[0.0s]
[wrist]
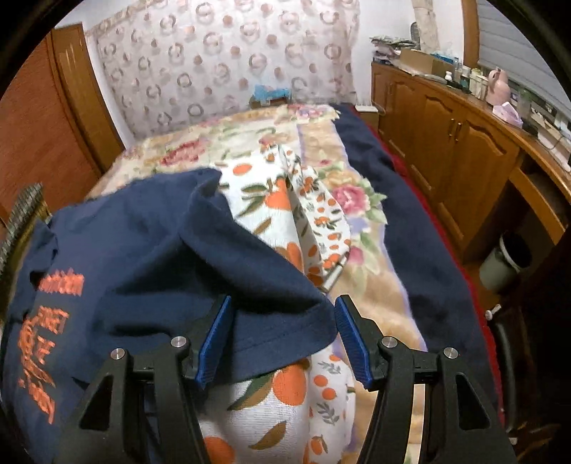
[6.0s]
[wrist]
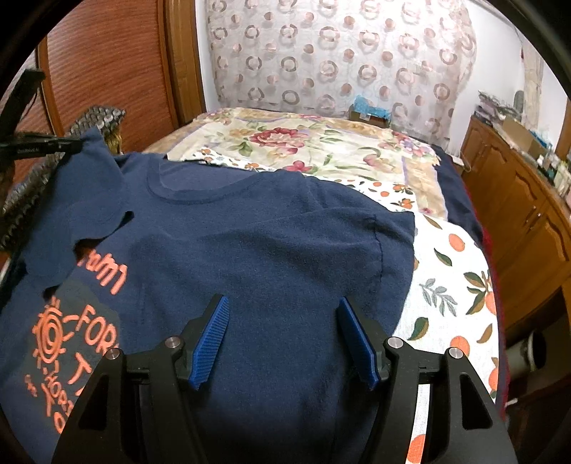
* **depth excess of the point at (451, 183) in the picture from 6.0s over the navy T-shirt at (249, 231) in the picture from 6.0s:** 57.0 cm.
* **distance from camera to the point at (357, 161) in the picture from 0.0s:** 69.3 cm.
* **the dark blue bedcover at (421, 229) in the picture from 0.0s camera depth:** 49.0 cm.
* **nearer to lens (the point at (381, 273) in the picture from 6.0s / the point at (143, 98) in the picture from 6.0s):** The point at (381, 273) in the picture from 6.0s.
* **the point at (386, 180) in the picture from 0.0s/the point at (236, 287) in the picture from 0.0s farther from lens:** The point at (386, 180) in the picture from 0.0s.
